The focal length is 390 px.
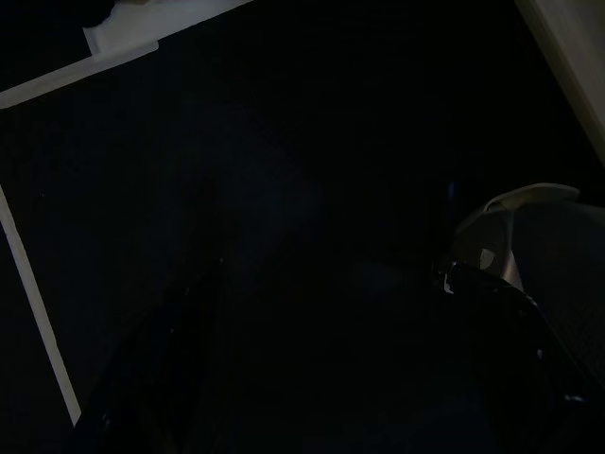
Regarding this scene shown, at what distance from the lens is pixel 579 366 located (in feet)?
0.21

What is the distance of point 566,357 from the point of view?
0.07m

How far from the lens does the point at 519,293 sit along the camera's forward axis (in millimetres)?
84

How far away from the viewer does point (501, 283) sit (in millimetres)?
90
